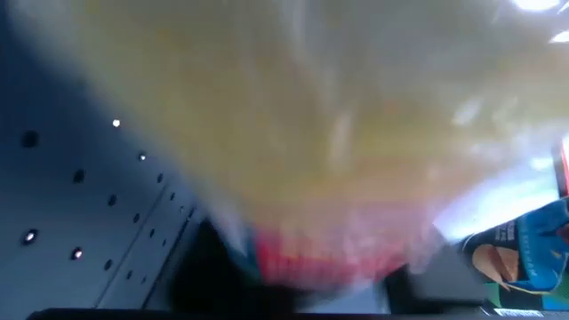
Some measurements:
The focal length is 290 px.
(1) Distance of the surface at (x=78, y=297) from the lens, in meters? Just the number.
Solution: 0.128
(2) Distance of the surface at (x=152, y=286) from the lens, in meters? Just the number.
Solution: 0.188
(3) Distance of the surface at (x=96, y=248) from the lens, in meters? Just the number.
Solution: 0.131
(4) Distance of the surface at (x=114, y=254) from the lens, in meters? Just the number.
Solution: 0.145
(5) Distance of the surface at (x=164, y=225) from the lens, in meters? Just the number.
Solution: 0.185
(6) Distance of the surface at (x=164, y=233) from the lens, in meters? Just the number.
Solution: 0.187
